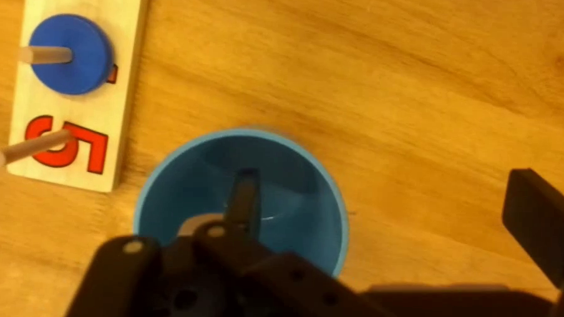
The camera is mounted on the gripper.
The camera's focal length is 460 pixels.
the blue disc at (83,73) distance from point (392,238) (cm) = 18.6
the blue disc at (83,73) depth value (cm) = 22.9
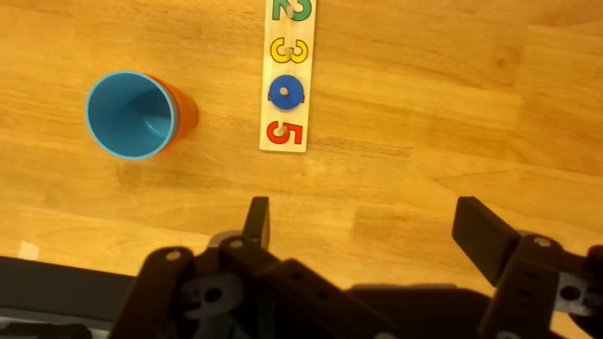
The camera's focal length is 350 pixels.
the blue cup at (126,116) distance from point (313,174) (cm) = 21.9
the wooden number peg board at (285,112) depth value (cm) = 40.1
